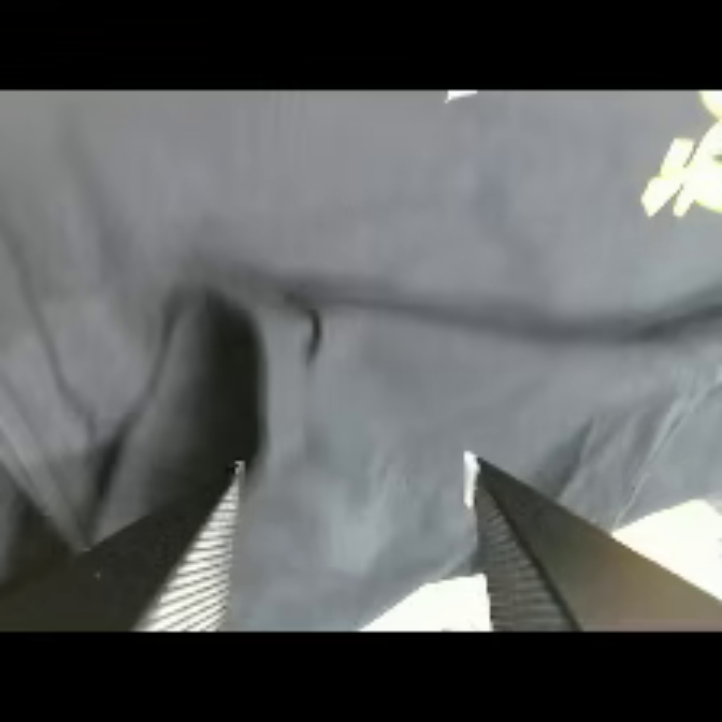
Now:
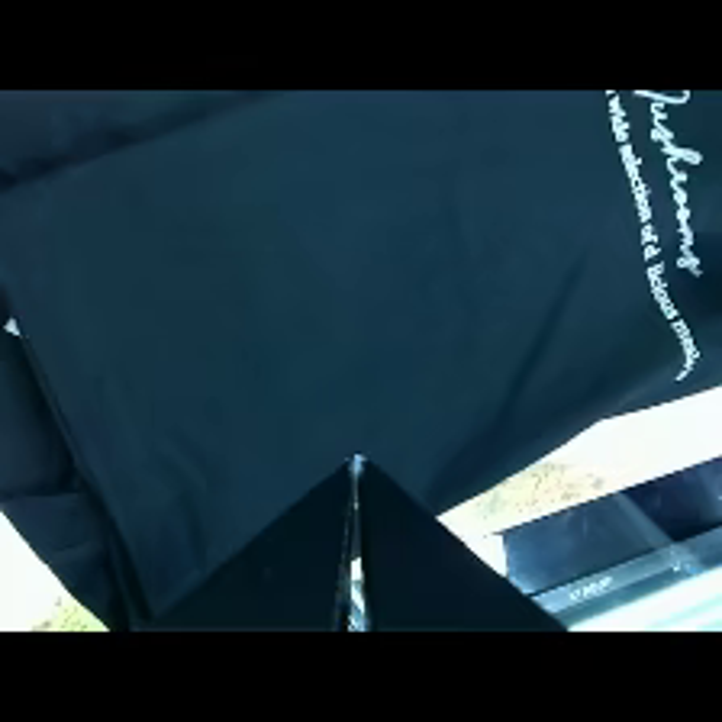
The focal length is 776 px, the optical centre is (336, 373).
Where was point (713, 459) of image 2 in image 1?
out of view
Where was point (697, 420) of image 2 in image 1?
out of view
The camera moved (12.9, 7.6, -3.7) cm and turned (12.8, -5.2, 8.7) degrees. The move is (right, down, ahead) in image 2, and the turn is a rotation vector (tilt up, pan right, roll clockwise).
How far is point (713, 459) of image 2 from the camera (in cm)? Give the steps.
Same point in image 1: out of view, so can't triangulate
Depth ~ 40.6 cm
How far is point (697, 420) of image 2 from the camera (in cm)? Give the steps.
Same point in image 1: out of view, so can't triangulate
Depth ~ 39.6 cm
